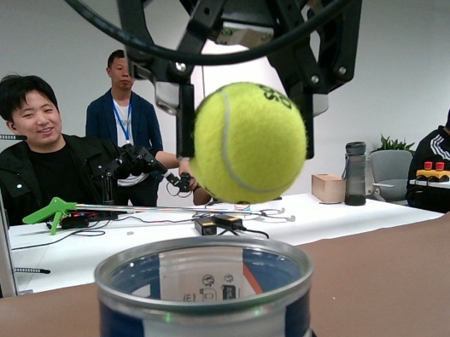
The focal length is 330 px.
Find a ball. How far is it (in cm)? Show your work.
Location: (249, 142)
Edge pixels: (243, 203), (255, 84)
Span in pixels = √((255 - 243)² + (203 - 84)²) = 120 px
True span ≈ 7.3 cm
Depth = focal length × true span / span in pixels = 330 × 7.3 / 120 = 20.1 cm
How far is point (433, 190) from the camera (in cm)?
176.5
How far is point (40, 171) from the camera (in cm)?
134.9
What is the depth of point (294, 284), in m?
0.096
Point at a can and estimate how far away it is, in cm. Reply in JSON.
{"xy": [204, 325], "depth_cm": 8.3}
